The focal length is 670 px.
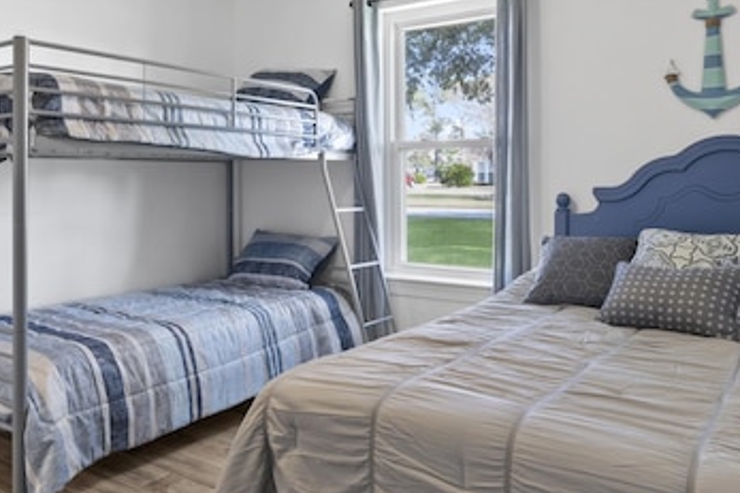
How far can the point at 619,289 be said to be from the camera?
2.34 metres

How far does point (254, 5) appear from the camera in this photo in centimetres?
422

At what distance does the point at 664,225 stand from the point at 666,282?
0.74 m

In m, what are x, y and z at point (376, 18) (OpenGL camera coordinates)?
(0.03, 1.31, -3.72)

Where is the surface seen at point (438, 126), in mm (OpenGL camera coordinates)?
(380, 678, -3703)

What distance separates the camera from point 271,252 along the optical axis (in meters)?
3.93

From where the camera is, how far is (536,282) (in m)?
2.73

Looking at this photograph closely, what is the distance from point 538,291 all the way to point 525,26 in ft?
4.35

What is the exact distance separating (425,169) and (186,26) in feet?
5.71

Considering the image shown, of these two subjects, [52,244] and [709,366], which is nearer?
[709,366]

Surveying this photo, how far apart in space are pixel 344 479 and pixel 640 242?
5.54 ft

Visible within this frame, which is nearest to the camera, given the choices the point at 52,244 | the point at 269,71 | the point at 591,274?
the point at 591,274

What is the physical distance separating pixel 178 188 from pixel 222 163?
1.27 feet

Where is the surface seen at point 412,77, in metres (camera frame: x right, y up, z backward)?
(0.24, 0.98, -3.77)

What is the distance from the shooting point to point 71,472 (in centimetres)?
241

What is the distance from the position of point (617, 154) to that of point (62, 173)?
2.76 m

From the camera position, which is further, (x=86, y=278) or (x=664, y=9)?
(x=86, y=278)

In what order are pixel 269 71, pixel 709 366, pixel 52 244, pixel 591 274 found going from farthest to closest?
pixel 269 71, pixel 52 244, pixel 591 274, pixel 709 366

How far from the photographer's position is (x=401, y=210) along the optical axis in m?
3.86

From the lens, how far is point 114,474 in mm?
2683

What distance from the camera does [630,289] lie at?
230 cm

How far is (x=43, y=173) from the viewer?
335 cm
